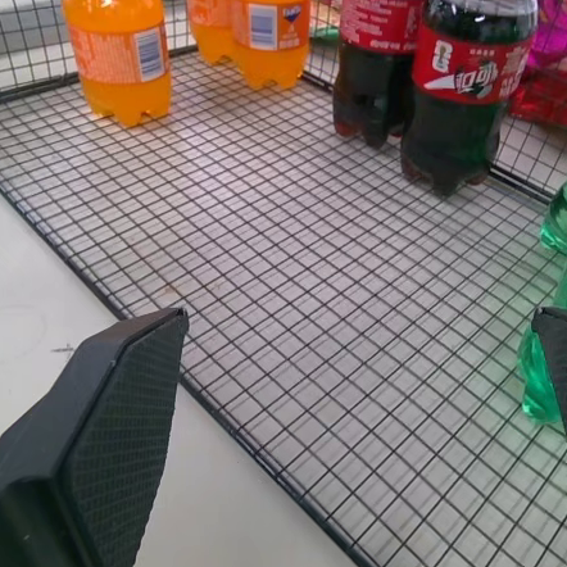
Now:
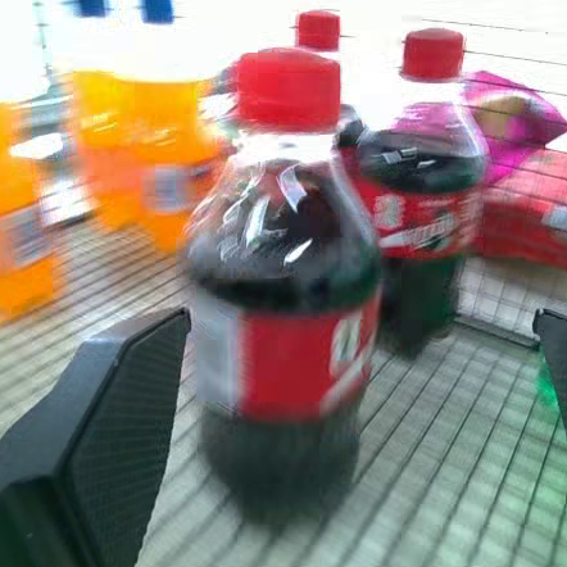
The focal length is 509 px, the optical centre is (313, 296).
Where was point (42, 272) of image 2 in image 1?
[156, 88]
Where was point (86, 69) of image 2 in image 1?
out of view
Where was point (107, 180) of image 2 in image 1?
[210, 14]
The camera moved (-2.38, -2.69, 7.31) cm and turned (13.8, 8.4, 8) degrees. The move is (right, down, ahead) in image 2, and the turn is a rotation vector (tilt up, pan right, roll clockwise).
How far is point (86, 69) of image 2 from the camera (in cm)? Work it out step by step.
Same point in image 1: out of view, so can't triangulate
Depth by eye ≈ 32.6 cm
